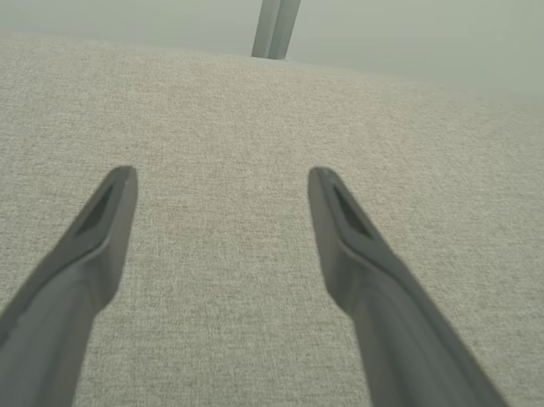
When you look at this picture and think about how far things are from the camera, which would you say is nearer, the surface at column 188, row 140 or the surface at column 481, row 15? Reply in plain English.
Of the surface at column 188, row 140 and the surface at column 481, row 15, the lower depth value goes to the surface at column 188, row 140.
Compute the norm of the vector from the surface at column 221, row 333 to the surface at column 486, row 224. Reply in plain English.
Measured in 3D, the distance from the surface at column 221, row 333 to the surface at column 486, row 224 is 192 mm.
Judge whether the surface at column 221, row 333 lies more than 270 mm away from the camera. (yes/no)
No.
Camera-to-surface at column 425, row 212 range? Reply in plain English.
The z-distance from the camera to the surface at column 425, row 212 is 284 mm.
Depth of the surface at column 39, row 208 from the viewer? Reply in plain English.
Looking through the camera, the surface at column 39, row 208 is about 209 mm away.
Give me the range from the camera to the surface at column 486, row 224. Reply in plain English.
The distance between the camera and the surface at column 486, row 224 comes out to 293 mm.
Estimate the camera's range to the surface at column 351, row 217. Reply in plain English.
As far as I can tell, the surface at column 351, row 217 is 98 mm from the camera.
